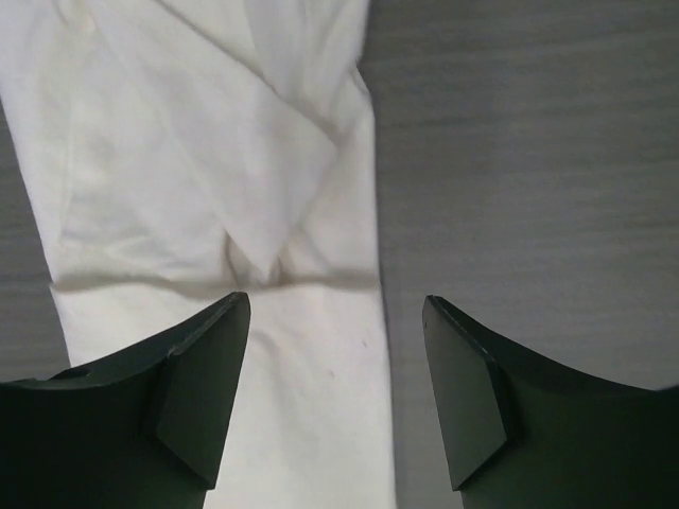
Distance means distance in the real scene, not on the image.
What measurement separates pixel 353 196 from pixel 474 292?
9.8 centimetres

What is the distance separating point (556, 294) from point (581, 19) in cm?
15.6

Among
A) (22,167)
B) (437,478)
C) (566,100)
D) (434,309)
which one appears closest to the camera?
(434,309)

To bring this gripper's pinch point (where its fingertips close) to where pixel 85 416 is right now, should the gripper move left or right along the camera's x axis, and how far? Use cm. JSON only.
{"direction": "left", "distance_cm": 3.2}

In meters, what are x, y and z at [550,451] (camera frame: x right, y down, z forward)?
(0.031, 0.029, 0.061)

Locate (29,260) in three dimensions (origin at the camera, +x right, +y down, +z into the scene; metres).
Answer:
(-0.221, 0.004, 0.292)

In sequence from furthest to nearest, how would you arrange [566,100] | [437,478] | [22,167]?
1. [437,478]
2. [22,167]
3. [566,100]

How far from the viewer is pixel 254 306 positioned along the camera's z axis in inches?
11.13

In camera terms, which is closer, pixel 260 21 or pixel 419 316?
pixel 260 21

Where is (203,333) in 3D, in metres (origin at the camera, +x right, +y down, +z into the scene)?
(-0.034, 0.020, 0.103)

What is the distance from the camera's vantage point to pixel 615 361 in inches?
10.53

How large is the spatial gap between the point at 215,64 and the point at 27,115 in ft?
0.43

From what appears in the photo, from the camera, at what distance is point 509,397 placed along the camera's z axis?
0.245 feet

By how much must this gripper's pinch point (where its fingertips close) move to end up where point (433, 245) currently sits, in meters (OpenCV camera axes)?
(0.060, -0.023, 0.110)

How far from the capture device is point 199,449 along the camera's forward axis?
10.2 cm

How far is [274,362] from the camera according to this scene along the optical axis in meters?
0.29

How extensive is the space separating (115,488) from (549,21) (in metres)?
0.27

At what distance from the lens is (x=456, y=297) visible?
0.875ft

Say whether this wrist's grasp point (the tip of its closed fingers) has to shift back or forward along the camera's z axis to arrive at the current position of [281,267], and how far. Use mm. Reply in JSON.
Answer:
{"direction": "forward", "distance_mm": 125}

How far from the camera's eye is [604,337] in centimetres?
26.4

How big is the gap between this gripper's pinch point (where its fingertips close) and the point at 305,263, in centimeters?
12.4

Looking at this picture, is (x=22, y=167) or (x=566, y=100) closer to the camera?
(x=566, y=100)

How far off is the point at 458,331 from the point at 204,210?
20.6 cm

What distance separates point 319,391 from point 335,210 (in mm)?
131

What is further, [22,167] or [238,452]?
[238,452]

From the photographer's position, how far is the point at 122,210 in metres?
0.27

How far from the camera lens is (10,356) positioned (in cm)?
31.5
